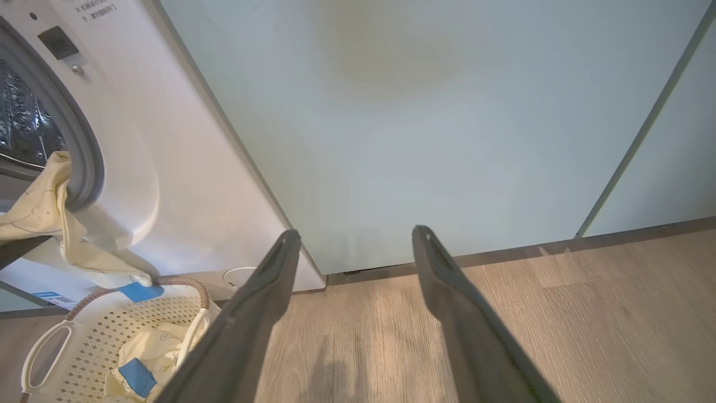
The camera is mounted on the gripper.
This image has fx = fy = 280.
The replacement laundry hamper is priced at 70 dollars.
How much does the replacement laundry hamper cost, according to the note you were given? 70 dollars
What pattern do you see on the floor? wood grain
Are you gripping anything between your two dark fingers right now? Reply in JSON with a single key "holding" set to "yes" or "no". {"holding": "no"}
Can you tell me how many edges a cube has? 12 edges
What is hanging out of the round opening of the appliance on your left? A cream-coloured cloth is hanging out of the round opening.
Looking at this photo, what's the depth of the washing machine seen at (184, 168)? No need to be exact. In camera coordinates, the washing machine seen at (184, 168) has a depth of 11 inches.
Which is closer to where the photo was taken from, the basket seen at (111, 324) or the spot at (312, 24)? Weighing the basket seen at (111, 324) against the spot at (312, 24) for camera distance, the nearer is the spot at (312, 24).
